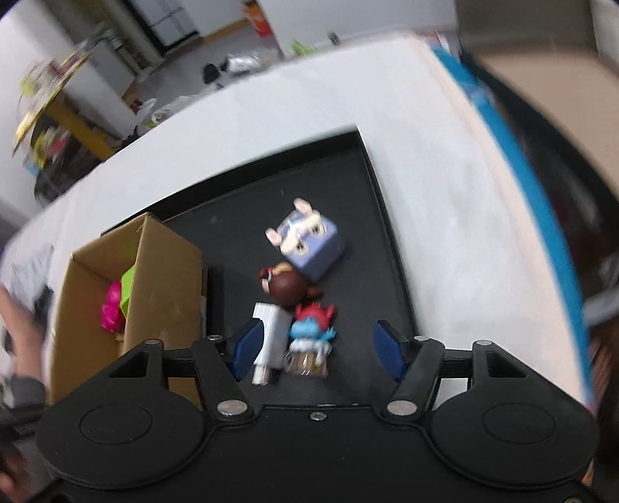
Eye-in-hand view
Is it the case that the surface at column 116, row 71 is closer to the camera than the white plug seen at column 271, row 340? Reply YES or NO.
NO
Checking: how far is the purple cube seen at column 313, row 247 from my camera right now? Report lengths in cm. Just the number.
22.2
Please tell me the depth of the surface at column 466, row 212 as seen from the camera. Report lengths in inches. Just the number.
9.0
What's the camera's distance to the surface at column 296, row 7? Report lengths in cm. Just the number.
94.9
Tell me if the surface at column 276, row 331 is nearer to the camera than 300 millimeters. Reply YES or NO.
YES
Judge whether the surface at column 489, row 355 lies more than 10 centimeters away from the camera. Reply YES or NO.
NO
